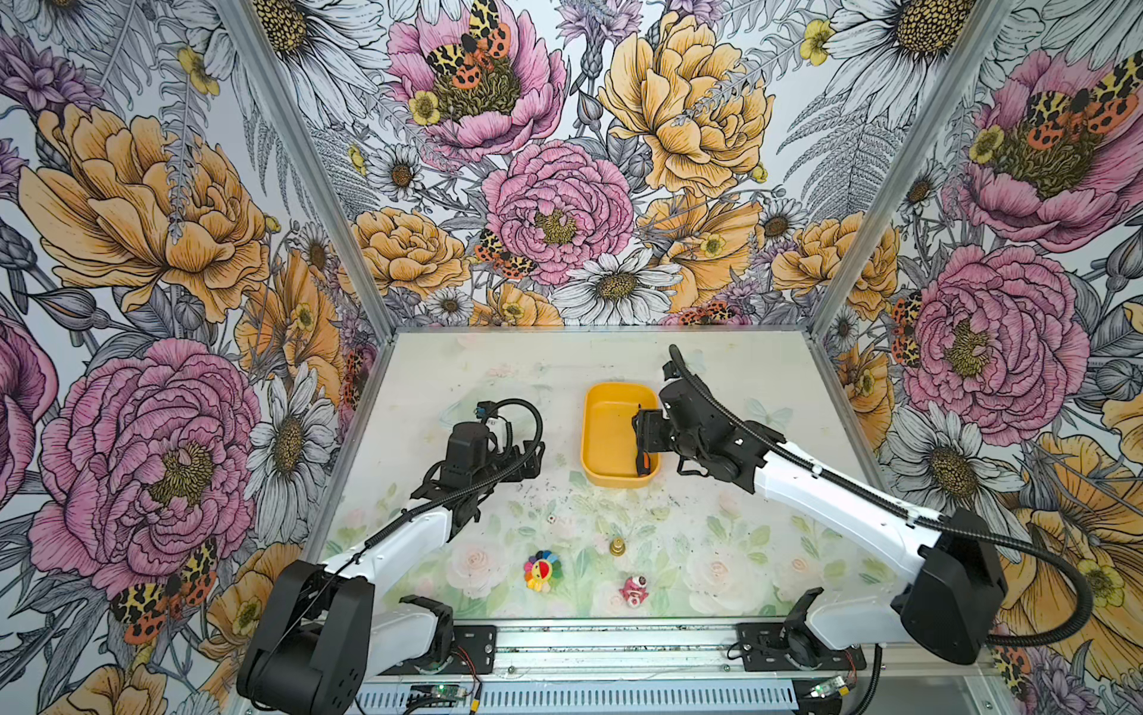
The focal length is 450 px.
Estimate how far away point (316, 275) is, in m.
0.954
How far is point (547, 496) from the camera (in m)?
0.934
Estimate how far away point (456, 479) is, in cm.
68.8
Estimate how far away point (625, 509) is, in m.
0.913
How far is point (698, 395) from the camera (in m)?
0.548
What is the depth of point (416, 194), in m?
0.981
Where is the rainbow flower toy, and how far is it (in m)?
(543, 570), 0.825 m
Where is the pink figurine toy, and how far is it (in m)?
(634, 593), 0.774 m
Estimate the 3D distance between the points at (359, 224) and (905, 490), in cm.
132.9
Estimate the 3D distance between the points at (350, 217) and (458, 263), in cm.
24.9
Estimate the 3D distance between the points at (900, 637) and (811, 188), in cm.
84.8
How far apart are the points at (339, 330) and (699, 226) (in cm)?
86.8
